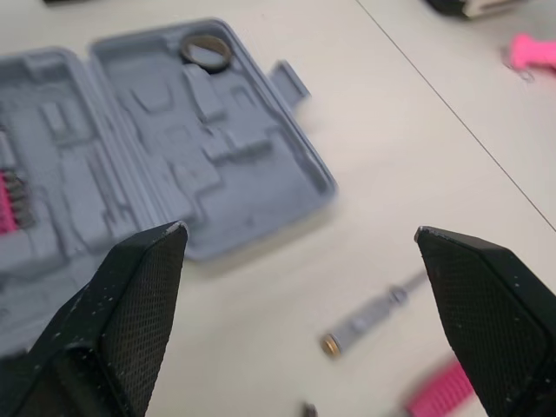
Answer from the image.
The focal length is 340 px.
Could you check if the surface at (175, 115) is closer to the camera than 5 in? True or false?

False

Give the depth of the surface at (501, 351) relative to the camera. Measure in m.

0.067 m

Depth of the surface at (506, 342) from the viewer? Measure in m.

0.065 m

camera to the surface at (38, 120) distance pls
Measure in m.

0.233 m

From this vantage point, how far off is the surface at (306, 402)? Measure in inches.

7.7 in

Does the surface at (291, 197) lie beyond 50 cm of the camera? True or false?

False

